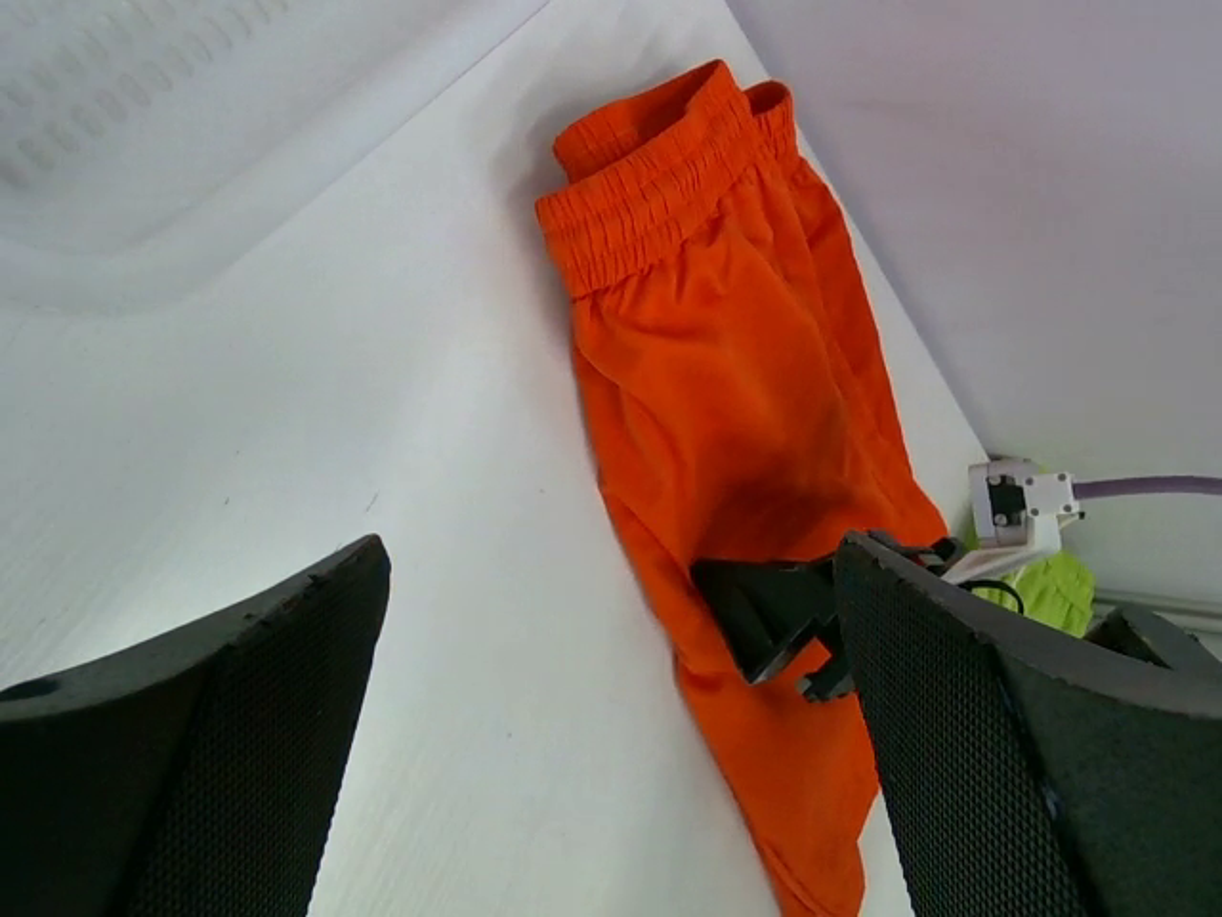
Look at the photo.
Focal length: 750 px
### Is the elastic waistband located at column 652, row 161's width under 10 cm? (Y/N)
Y

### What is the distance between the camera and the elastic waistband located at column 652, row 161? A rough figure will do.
The camera sees the elastic waistband located at column 652, row 161 at a depth of 35 cm.

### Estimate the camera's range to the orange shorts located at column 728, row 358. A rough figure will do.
Relative to the camera, the orange shorts located at column 728, row 358 sits at a depth of 39 cm.

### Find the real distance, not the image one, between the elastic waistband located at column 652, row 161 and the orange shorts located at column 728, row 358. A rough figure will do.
The estimated distance from the orange shorts located at column 728, row 358 to the elastic waistband located at column 652, row 161 is 10 cm.

